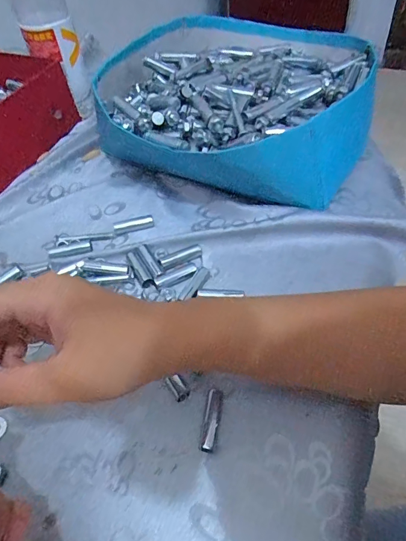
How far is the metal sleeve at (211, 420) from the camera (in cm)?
26.7
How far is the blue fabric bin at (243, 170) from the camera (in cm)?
46.4
